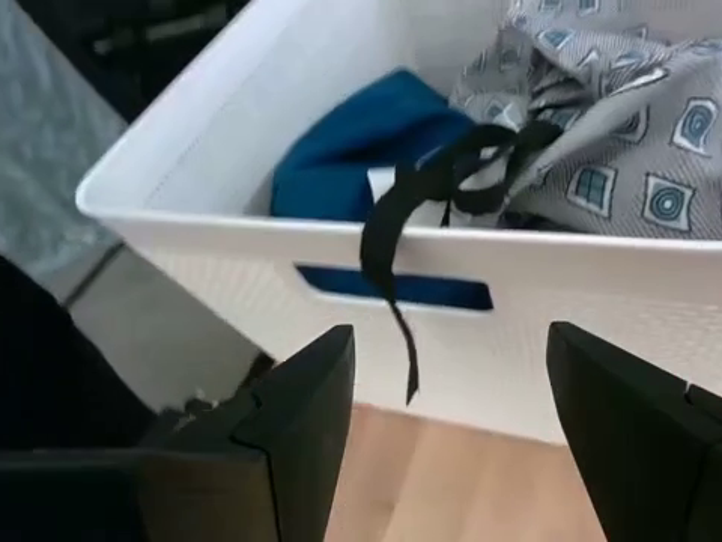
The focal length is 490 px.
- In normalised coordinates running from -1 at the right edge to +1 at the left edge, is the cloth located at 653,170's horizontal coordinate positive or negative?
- negative
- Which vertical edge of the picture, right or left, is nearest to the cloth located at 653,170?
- right
